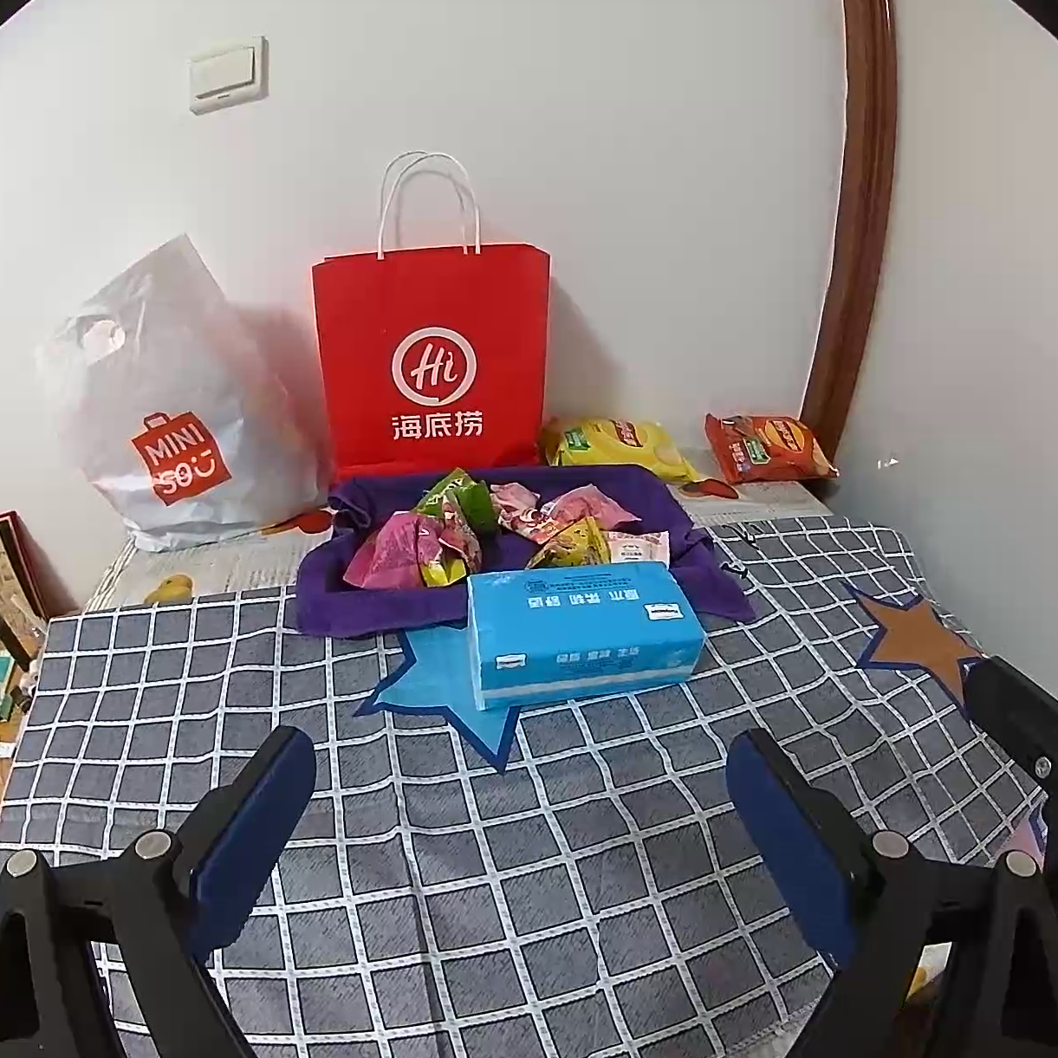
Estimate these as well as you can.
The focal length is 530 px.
Suppose the robot wants the white plastic bag at [172, 414] to leave its view as fast as possible. Should it rotate the camera left or right? right
After mirroring the image top-to-bottom, is the purple cloth at [330, 606] on the right or left side? left
